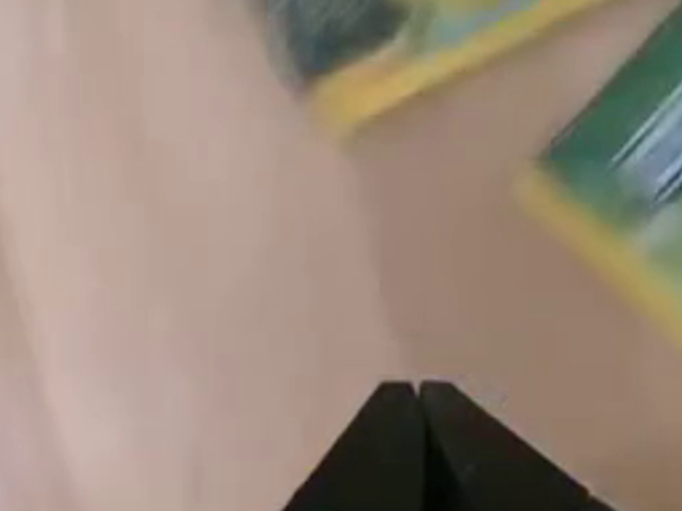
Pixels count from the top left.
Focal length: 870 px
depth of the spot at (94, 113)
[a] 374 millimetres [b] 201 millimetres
b

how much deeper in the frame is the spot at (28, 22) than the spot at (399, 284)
28 millimetres

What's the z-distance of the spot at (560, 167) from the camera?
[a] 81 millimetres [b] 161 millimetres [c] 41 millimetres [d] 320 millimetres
b

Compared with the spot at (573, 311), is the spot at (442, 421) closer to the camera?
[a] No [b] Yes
b

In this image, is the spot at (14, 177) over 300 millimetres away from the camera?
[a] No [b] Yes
a

